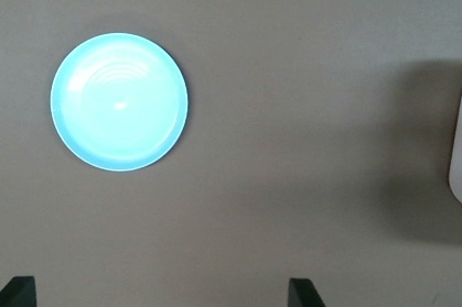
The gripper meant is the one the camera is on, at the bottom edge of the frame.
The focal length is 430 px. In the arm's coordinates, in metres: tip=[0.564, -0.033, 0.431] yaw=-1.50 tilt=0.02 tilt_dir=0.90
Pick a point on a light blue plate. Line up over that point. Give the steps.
Light blue plate: pixel (117, 92)
Where the gripper would land: (187, 163)
Gap right in the image ≈ -0.093 m
Gap up in the image ≈ 0.101 m
Image right, in the arm's axes = (cos(yaw), sin(yaw)) = (cos(-1.50), sin(-1.50)) = (0.071, -0.997)
Image up, in the arm's axes = (-sin(yaw), cos(yaw)) = (0.997, 0.071)
Move = gap right × image right + gap up × image up = -0.093 × (0.071, -0.997) + 0.101 × (0.997, 0.071) = (0.094, 0.100) m
New position = tip + move = (0.564, -0.033) + (0.094, 0.100) = (0.658, 0.067) m
Distance to move = √(0.094² + 0.100²) = 0.137 m
Lined up before the move (within 0.02 m)? 0.137 ≥ 0.02, so no
